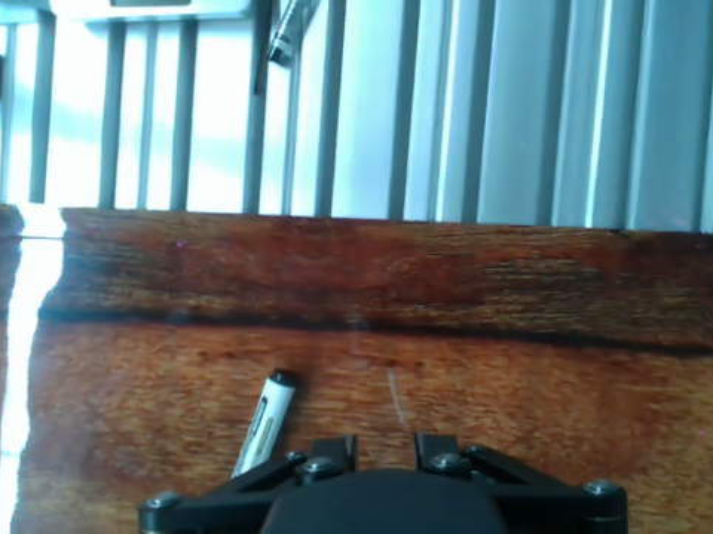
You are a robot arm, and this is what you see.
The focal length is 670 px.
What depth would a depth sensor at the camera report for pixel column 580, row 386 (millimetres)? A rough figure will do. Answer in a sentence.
It's about 354 mm away.
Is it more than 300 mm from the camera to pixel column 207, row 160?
yes
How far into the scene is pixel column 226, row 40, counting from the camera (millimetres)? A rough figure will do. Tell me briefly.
Around 369 mm.
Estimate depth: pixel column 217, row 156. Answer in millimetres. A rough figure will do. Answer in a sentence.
I'd say 372 mm.
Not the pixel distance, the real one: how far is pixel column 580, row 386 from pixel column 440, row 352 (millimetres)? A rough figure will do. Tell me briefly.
76 mm
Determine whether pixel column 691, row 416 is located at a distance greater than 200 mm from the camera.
yes
